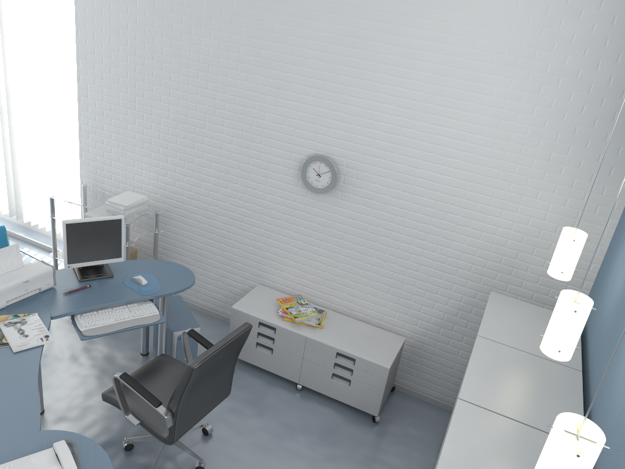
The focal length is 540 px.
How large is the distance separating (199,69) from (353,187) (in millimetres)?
1442

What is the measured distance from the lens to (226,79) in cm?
393

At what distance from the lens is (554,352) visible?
2.10 metres

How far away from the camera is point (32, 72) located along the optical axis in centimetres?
477

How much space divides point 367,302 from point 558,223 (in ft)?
4.72

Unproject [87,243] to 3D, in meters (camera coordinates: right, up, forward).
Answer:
(-1.43, -0.06, 3.44)

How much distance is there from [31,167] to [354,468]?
4036 millimetres

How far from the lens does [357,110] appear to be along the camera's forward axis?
11.8 feet

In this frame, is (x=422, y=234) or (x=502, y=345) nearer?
(x=502, y=345)

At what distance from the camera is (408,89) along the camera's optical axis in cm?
342

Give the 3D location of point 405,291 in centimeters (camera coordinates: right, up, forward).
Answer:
(67, -41, 388)

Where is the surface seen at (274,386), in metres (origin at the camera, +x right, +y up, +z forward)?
(-0.28, -1.12, 3.98)

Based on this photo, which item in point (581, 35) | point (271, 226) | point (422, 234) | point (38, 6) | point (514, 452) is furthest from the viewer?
point (38, 6)

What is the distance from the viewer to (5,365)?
106 inches

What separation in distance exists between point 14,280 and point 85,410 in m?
0.99

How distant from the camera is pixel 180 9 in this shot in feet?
12.8

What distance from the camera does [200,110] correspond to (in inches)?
161

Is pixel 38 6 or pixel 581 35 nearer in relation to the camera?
pixel 581 35

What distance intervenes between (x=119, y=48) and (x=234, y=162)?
1.29 m

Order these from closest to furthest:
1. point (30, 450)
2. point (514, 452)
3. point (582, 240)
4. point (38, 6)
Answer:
point (514, 452)
point (30, 450)
point (582, 240)
point (38, 6)

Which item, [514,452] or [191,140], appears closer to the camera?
[514,452]

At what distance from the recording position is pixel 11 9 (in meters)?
4.64

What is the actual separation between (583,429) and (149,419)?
228cm
